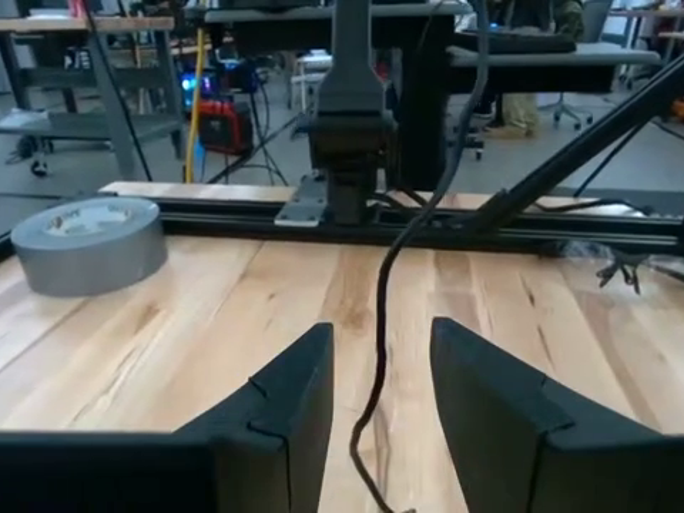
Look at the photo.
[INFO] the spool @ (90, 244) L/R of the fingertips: left
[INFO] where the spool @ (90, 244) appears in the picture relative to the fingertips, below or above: above
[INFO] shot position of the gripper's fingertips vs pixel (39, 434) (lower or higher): higher
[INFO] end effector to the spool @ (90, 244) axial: 11.7 inches
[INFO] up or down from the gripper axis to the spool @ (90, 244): down
